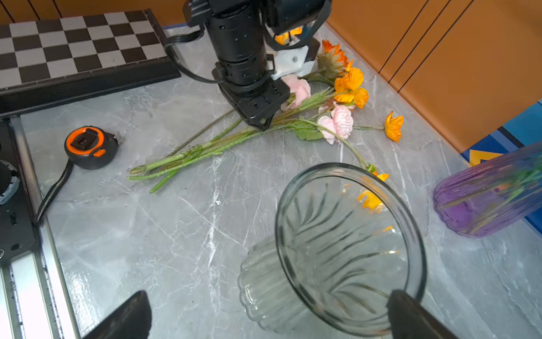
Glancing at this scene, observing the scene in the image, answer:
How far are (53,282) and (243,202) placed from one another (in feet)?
0.795

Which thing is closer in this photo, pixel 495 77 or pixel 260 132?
pixel 260 132

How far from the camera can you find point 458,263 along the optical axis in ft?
1.343

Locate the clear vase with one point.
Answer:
(349, 251)

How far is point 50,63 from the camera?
375 millimetres

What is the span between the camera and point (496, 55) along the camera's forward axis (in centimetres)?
45.8

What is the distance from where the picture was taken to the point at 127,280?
0.295m

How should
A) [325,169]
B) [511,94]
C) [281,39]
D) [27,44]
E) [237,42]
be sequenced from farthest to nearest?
1. [511,94]
2. [27,44]
3. [281,39]
4. [237,42]
5. [325,169]

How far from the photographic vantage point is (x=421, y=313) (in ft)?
0.256

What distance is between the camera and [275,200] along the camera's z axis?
38.9 cm

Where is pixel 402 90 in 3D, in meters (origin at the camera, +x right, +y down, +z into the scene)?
(0.345, -0.193, 0.628)

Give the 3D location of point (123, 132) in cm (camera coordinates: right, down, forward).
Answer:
(-24.0, -5.7, 38.8)

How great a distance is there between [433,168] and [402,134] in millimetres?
91

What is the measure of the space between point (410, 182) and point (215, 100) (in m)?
0.409

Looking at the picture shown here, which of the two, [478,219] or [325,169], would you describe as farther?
[478,219]

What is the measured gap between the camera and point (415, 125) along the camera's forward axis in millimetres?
557

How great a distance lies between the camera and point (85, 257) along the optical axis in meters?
0.297

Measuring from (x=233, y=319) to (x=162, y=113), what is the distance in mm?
328
